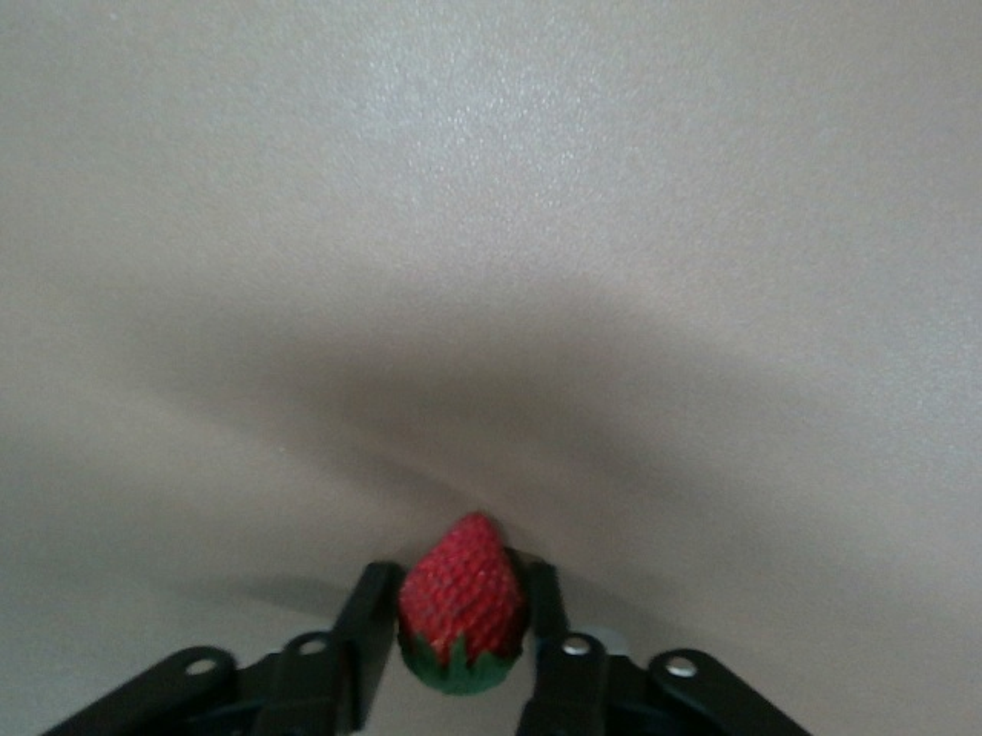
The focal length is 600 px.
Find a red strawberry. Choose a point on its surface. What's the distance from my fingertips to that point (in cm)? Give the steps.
Where the fingertips would meet: at (458, 599), depth ~ 16.4 cm
Red strawberry: at (462, 598), depth ~ 13.0 cm
Forward = object depth - fingertip depth = 13.0 - 16.4 = -3.4 cm
Right of the fingertips ~ 0.3 cm
Down from the fingertips ~ -1.3 cm
Distance = sqrt(forward**2 + right**2 + down**2) = sqrt((-3.4)**2 + 0.3**2 + (-1.3)**2) = 3.7 cm
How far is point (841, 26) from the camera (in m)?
0.125
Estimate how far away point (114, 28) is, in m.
0.126
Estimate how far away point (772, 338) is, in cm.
13.9
